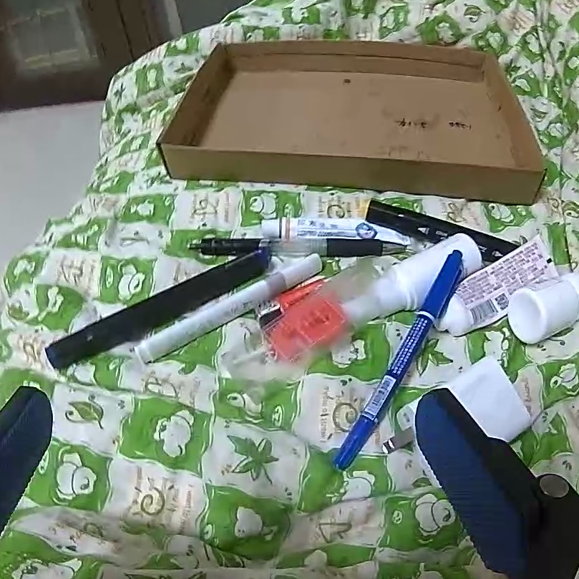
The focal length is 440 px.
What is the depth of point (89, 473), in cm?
19.3
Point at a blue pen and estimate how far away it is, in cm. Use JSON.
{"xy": [399, 363], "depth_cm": 21.1}
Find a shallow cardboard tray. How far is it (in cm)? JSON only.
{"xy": [385, 170], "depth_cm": 29.9}
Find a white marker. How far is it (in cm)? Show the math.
Position in the image: (227, 310)
Edge pixels: (136, 355), (320, 260)
Size in the image = √((320 - 136)² + (355 - 260)²) = 207 px
True size ≈ 12.8 cm
Depth = focal length · true size / size in the image = 440 · 12.8 / 207 = 27.2 cm
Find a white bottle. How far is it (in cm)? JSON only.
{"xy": [553, 308], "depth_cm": 20.0}
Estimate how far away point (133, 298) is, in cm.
27.6
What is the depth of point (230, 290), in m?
0.272
